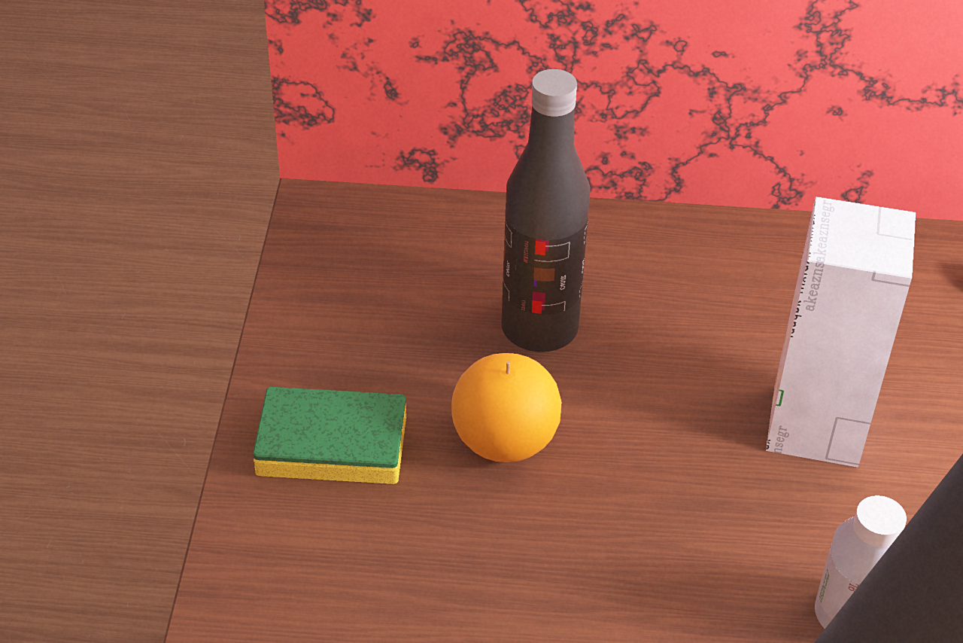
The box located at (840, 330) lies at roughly 1074 mm from the camera.
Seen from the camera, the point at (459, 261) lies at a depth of 1308 mm.
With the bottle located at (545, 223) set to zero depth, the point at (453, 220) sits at 197 mm.
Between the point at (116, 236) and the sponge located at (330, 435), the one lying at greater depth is the point at (116, 236).
